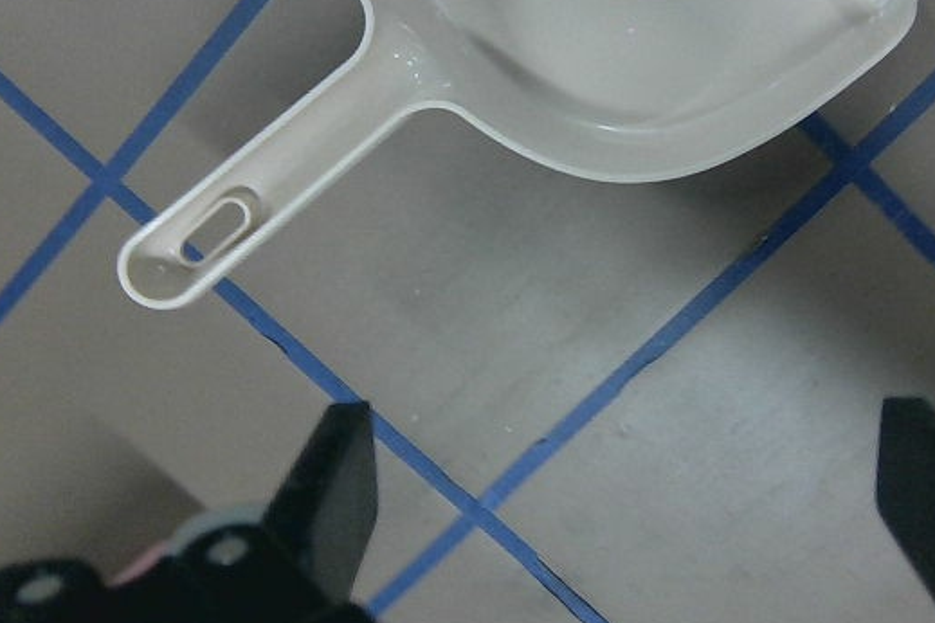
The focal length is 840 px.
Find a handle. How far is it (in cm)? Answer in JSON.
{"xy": [184, 249], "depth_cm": 30.9}
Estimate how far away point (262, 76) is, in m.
0.37
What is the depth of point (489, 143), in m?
0.37
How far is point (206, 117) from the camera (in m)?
0.38
